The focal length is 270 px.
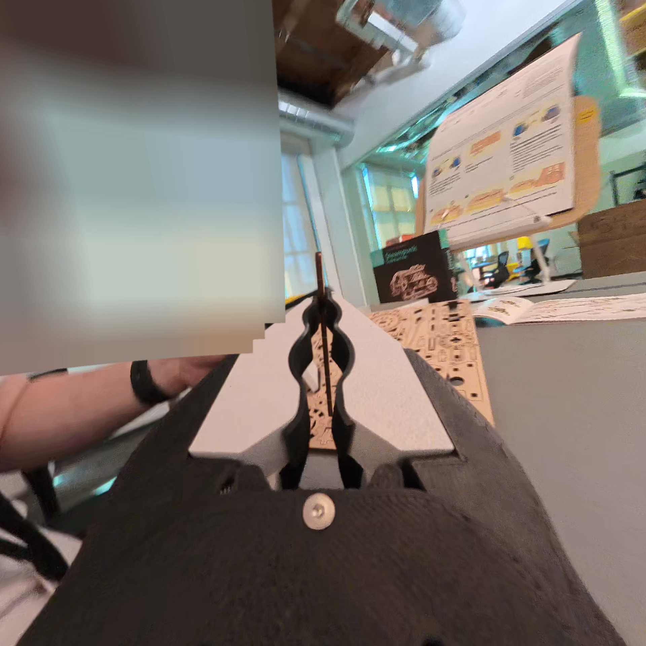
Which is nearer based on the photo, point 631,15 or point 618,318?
point 618,318

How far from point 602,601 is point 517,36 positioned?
3418mm

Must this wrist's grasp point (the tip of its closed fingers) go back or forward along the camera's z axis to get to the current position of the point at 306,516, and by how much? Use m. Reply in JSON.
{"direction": "back", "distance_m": 0.103}

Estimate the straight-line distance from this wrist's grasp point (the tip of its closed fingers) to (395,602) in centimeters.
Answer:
12.6

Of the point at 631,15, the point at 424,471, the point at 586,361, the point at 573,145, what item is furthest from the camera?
the point at 631,15

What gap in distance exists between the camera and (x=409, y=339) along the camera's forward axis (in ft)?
0.776

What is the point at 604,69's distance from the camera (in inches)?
124.85

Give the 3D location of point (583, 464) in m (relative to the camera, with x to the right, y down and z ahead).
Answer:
(0.113, 0.061, 0.117)

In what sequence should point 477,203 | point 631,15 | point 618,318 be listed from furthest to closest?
point 631,15 > point 477,203 > point 618,318

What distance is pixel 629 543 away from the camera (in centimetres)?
8.4

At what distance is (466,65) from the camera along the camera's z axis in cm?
241.0

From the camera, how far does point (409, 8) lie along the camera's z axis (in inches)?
81.11

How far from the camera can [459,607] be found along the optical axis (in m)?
0.040

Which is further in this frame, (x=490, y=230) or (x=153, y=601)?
(x=490, y=230)

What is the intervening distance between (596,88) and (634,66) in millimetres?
611

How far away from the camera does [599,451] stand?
0.123 meters

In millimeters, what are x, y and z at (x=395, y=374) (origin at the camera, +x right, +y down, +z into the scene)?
(23, 16, 86)

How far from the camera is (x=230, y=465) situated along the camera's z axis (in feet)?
0.203

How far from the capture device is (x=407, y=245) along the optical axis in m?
0.623

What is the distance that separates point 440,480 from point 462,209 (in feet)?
2.282

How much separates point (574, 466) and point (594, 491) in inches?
0.55

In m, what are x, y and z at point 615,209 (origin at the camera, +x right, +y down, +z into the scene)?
(2.163, -0.840, 2.004)

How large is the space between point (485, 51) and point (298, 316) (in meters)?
3.450

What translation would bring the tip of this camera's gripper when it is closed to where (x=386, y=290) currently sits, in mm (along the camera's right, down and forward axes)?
(166, -69, 544)

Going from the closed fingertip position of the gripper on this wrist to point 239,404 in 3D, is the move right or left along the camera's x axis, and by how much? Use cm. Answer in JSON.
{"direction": "left", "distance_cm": 2.2}

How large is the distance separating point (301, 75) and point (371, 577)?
14.633 ft

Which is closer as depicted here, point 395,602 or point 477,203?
point 395,602
